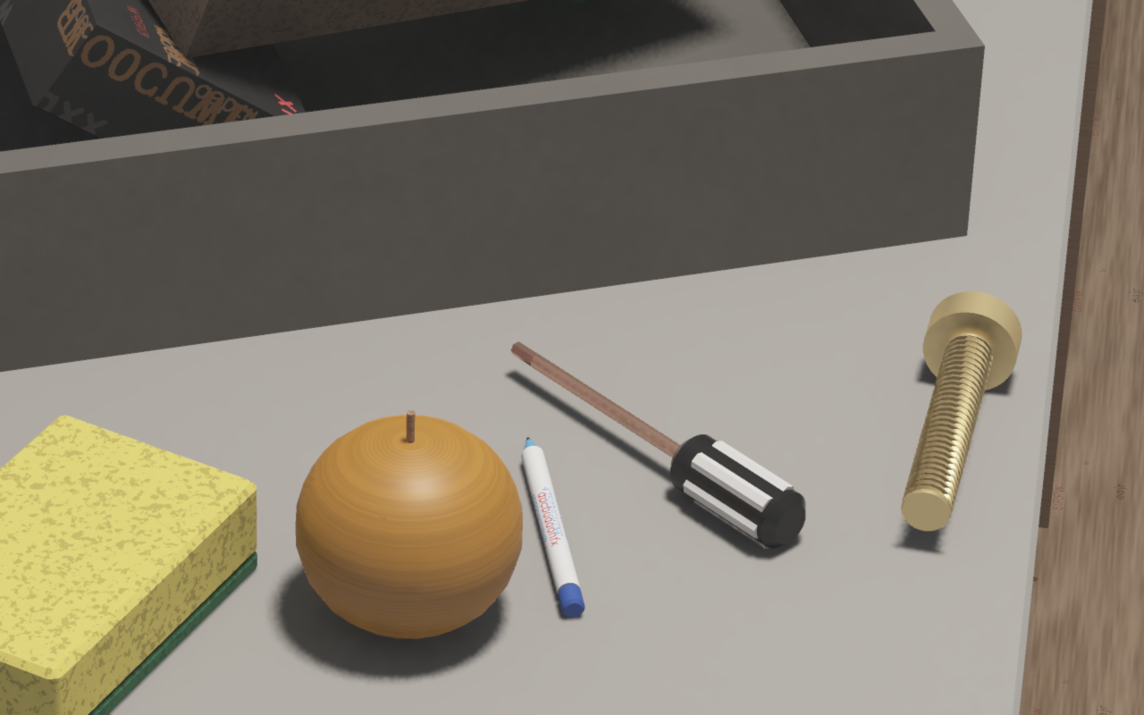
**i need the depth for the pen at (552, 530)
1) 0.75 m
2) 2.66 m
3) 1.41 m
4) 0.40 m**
3) 1.41 m

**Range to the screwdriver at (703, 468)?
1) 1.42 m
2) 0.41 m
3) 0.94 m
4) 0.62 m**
1) 1.42 m

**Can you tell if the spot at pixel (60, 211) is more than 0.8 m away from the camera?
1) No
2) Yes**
2) Yes

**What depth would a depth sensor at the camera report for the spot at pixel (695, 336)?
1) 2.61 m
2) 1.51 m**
2) 1.51 m

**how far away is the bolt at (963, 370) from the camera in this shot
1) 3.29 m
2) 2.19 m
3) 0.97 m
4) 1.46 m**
4) 1.46 m

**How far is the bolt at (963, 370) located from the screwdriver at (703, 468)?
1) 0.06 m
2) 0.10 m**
2) 0.10 m

